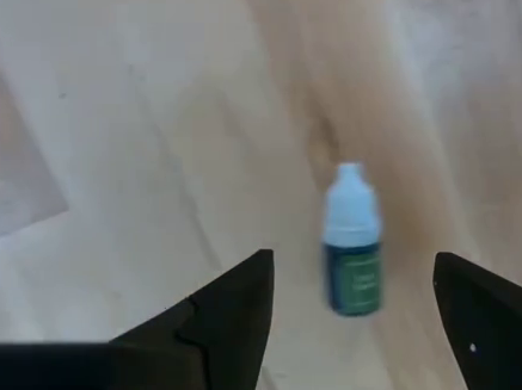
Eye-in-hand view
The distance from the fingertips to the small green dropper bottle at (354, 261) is 0.1 inches.
